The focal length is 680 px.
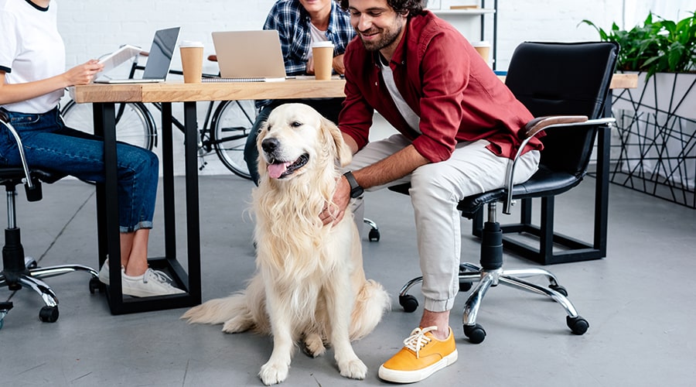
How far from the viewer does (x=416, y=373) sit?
187cm

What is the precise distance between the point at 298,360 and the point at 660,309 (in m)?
1.31

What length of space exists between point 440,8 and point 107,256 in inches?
155

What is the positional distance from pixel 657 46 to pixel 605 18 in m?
1.71

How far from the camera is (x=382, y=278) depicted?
9.20 feet

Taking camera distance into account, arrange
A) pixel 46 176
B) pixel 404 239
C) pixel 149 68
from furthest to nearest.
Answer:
1. pixel 404 239
2. pixel 149 68
3. pixel 46 176

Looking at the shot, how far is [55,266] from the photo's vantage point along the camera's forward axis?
2.66 m

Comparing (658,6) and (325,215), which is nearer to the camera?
(325,215)

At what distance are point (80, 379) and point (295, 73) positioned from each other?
1720mm

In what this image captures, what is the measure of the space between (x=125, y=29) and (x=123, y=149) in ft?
10.9

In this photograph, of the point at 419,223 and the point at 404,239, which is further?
the point at 404,239

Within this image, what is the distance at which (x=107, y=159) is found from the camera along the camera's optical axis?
2279mm

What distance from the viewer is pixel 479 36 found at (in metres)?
5.66

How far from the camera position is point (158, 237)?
3.53 metres

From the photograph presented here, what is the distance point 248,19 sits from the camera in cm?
546

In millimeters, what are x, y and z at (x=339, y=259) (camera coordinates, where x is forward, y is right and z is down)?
(1927, -23, 186)

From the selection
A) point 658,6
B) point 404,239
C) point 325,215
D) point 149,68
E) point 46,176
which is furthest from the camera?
point 658,6

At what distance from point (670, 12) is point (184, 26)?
3758 millimetres

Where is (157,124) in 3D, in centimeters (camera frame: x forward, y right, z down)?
(559, -156, -57)

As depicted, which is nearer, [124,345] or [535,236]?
[124,345]

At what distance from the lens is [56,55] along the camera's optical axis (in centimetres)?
244

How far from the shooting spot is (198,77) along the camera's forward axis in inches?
93.7

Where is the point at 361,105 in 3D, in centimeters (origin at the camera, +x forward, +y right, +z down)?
(234, 5, -30)
